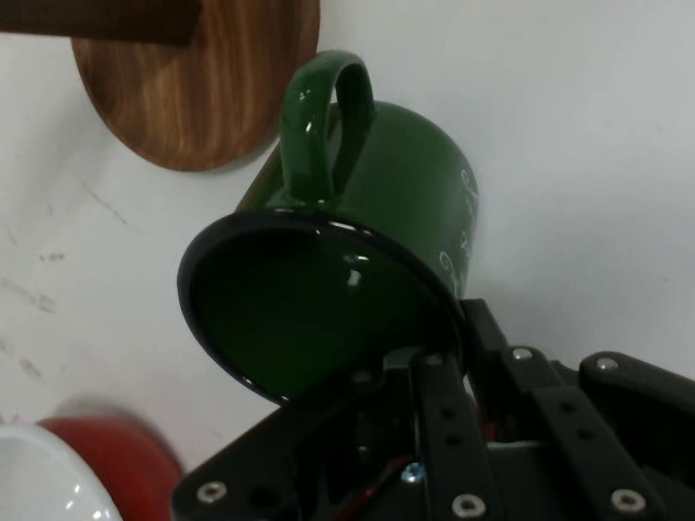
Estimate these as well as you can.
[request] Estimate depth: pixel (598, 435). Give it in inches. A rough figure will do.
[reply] From the viewpoint of this photo, pixel (598, 435) is 4 in away.
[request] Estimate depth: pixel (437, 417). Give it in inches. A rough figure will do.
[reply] From the viewpoint of this photo, pixel (437, 417) is 5 in away.
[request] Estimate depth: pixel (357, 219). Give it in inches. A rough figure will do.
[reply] From the viewpoint of this photo, pixel (357, 219) is 6 in away.
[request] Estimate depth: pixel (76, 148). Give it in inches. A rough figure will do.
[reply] From the viewpoint of this photo, pixel (76, 148) is 15 in away.
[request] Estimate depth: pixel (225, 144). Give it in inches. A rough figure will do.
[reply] From the viewpoint of this photo, pixel (225, 144) is 12 in away.
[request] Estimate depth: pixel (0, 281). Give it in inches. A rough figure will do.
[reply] From the viewpoint of this photo, pixel (0, 281) is 18 in away.
